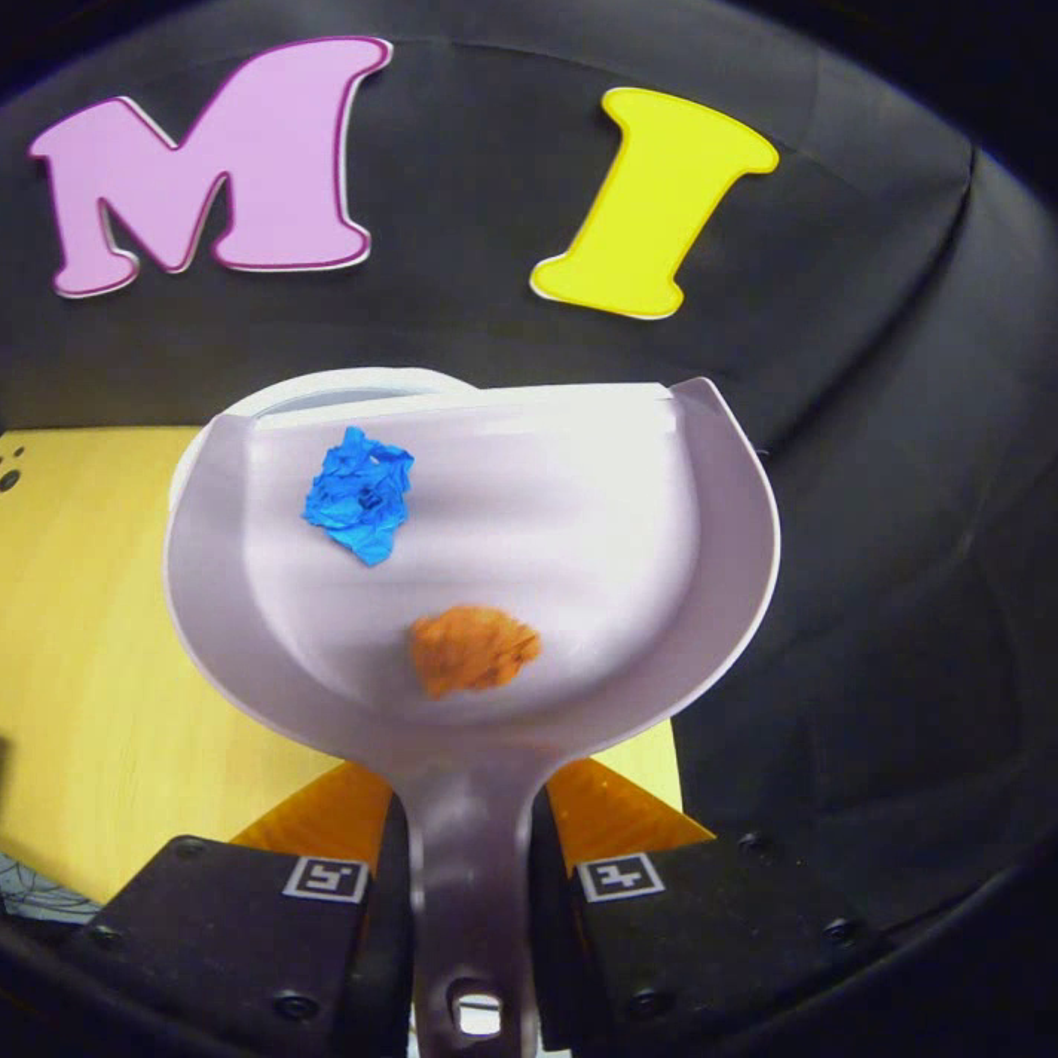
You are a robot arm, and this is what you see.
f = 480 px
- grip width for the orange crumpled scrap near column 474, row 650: 0.044 meters
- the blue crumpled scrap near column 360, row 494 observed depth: 0.174 meters
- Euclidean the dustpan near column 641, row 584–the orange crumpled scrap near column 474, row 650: 0.064 meters
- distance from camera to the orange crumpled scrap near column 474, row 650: 0.154 meters
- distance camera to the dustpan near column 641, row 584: 0.159 meters
